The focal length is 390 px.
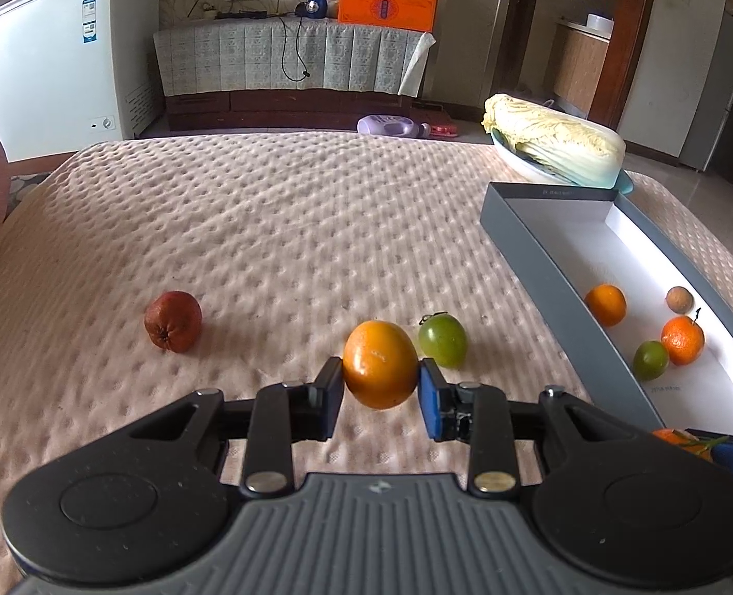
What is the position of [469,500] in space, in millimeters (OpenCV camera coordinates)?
(17, 35, 57)

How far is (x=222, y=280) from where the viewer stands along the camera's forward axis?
0.827ft

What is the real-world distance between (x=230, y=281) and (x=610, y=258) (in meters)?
0.329

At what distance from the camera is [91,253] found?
253 millimetres

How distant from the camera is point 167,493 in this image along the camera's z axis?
5.5 centimetres

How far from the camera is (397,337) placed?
0.475 feet

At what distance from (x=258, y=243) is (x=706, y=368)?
37.8 cm

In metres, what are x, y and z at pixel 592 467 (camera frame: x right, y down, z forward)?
(0.043, 0.034, 0.060)

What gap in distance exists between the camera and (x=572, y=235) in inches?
12.99

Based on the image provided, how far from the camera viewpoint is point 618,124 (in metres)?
2.019

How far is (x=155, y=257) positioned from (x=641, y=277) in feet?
1.377

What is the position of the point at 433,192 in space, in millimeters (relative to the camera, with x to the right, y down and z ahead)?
(65, -103, 365)

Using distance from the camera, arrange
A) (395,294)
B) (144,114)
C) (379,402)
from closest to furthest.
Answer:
1. (379,402)
2. (395,294)
3. (144,114)

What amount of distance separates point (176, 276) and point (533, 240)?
252mm

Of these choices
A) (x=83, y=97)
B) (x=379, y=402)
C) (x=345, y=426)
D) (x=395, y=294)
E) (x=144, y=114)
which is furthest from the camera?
(x=144, y=114)

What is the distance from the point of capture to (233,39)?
1267 mm

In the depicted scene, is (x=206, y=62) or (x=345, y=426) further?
(x=206, y=62)

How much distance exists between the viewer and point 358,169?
1.259ft

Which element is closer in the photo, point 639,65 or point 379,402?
point 379,402

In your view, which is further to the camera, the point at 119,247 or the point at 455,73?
the point at 455,73

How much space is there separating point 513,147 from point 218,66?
57.43 inches

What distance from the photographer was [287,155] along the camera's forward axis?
38.8cm

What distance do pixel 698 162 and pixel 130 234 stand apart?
377.8 centimetres
